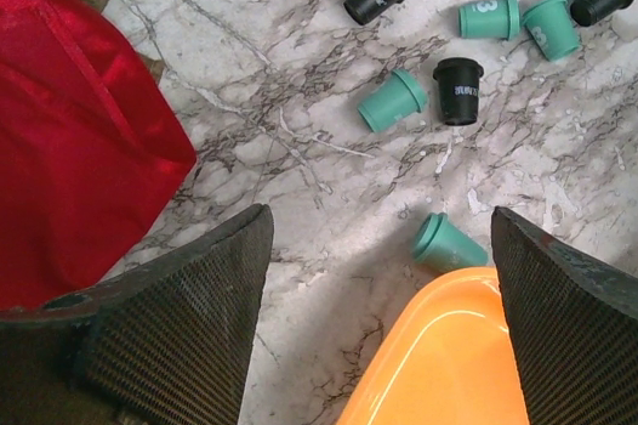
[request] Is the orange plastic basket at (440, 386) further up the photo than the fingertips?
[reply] no
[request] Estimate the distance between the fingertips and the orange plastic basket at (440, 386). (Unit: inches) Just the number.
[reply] 7.2
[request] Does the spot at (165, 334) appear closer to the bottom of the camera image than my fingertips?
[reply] yes
